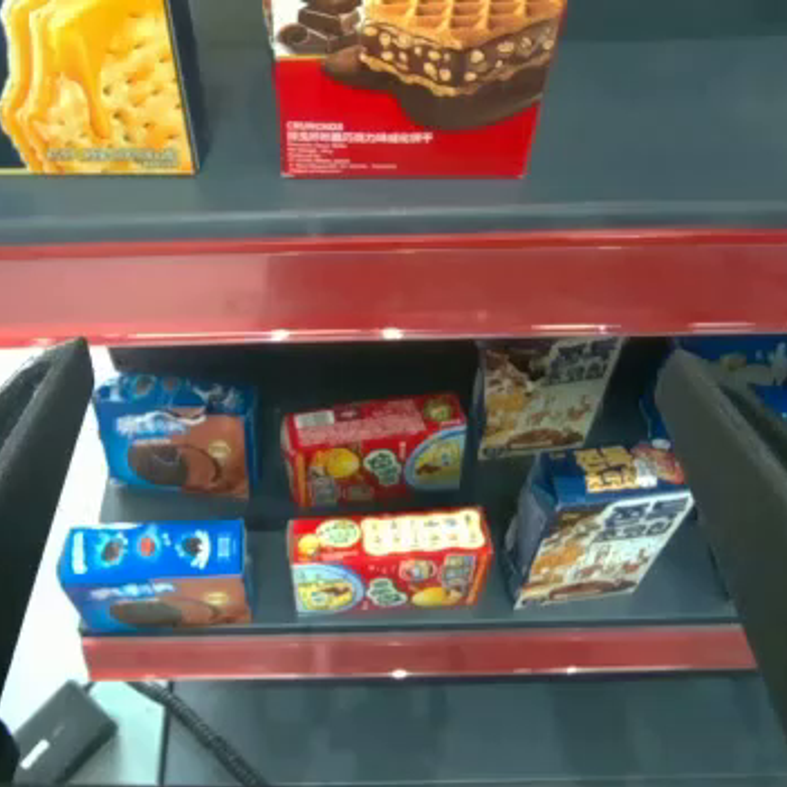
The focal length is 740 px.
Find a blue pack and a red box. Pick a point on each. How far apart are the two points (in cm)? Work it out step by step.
Blue pack: pixel (149, 575), depth ≈ 54.3 cm
Red box: pixel (384, 561), depth ≈ 55.0 cm
Difference across the image ≈ 17.5 cm
Depth difference = 55.0 − 54.3 = 0.7 cm
Total distance = √(difference across the image² + depth difference²) = √(17.5² + 0.7²) = 17.5 cm
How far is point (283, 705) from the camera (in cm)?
99.5
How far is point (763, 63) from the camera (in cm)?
35.1
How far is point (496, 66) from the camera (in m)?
0.249
